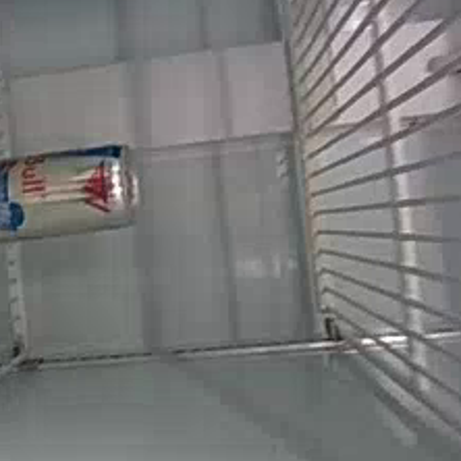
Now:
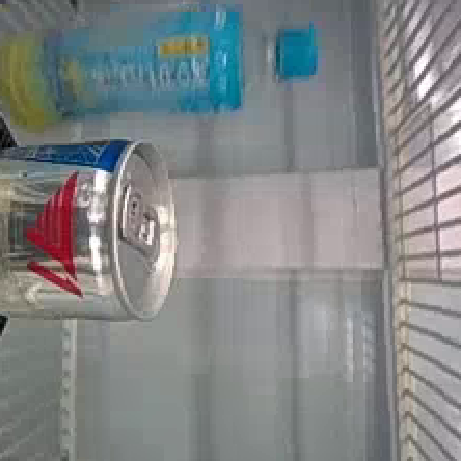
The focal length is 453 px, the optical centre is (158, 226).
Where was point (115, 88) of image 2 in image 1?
out of view
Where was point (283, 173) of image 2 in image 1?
[198, 51]
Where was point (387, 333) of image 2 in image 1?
[300, 184]
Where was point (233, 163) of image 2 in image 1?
[153, 47]
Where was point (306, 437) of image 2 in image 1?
[237, 287]
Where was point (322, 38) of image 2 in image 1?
out of view
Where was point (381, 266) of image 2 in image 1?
[290, 130]
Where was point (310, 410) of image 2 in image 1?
[239, 263]
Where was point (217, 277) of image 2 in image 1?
[146, 155]
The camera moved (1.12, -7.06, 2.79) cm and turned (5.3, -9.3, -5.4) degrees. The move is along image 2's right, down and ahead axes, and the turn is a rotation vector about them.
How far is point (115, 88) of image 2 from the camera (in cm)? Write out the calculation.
Match in image 1: out of view, so can't triangulate
Estimated depth ≈ 27.7 cm
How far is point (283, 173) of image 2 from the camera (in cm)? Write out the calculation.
Match in image 1: (198, 51)
Lens distortion: small
Corrected for the turn = (198, 51) rotated by (-5.3, 9.3, 5.4) degrees = (286, 101)
Shift in y = 101 - 173 = -72 px
Pixels from centre = 101 - 226 = -125 px
Depth = (focal length · move down - pixels from centre · move ahead) / shift = (453 · (-7.06) - (-125) · 2.79) / (-72) = (-3198.18 - (-348.75)) / (-72) = -2849.43 / (-72) = 39.6 cm
